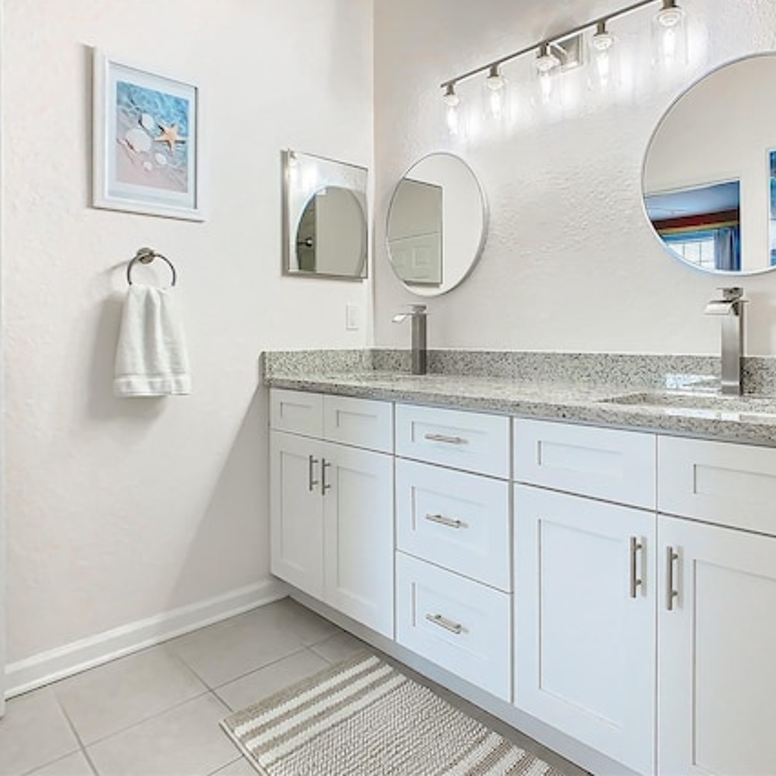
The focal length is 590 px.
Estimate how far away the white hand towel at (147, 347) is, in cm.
188.6
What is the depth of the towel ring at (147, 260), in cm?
192.8
